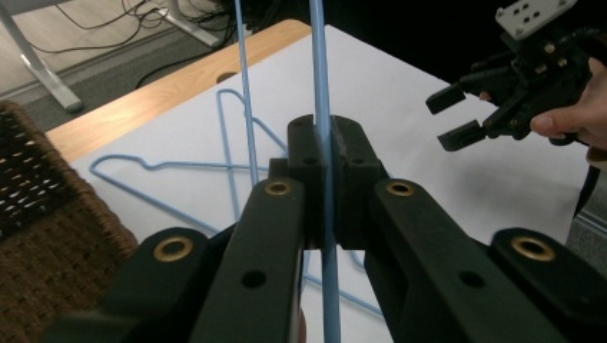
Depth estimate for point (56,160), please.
22.7 centimeters
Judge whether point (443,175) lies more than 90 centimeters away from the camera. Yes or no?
no
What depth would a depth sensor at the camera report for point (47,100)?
137.5 centimeters
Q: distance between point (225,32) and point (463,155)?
176.1 centimeters
